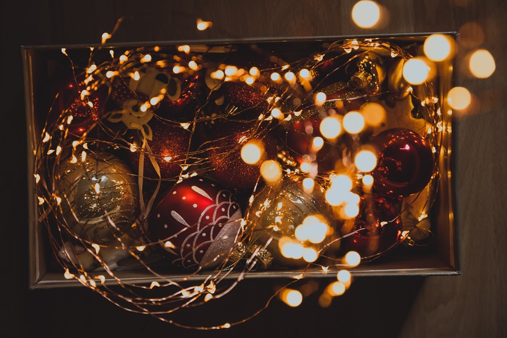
1. What's the depth of the red ornament with white dots at (195, 223) in this frame? Roughly is fine.
46 centimetres
2. Give the depth of the spot at (76, 217) relative to the camera. Roughly is fine.
47 centimetres
3. what depth is the gold glitter ornament at (288, 217) at
Roughly is fine.
46 centimetres
4. Kindly provide the distance between the red ornament with white dots at (195, 223) and the gold glitter ornament at (288, 217). Roughly is fine.
8 centimetres
5. Let me know the depth of the spot at (416, 167). Roughly is fine.
46 centimetres
6. Please tell me the depth of the spot at (294, 227) as seen from the camera. Roughly is fine.
46 centimetres
7. Not the pixel distance, the real one: how far is the spot at (76, 217) from the spot at (146, 147)? Roughly is fine.
9 centimetres
